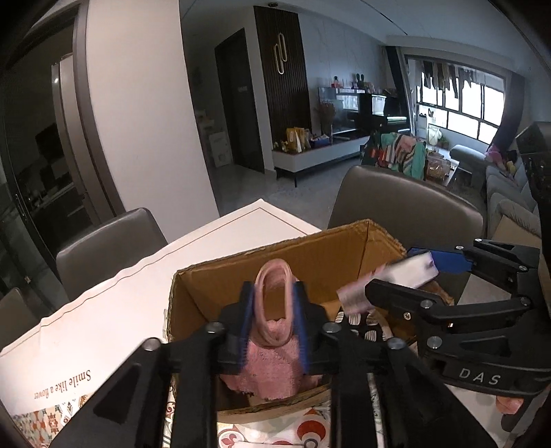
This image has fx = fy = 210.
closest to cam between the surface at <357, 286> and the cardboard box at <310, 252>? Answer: the surface at <357, 286>
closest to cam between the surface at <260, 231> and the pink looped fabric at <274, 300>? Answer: the pink looped fabric at <274, 300>
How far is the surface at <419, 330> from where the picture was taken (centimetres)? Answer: 7.5 centimetres
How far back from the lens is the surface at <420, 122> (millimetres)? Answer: 3657 millimetres
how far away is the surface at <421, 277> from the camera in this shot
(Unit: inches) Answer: 4.4 inches
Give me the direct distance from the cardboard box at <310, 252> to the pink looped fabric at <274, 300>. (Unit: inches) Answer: 3.2 inches
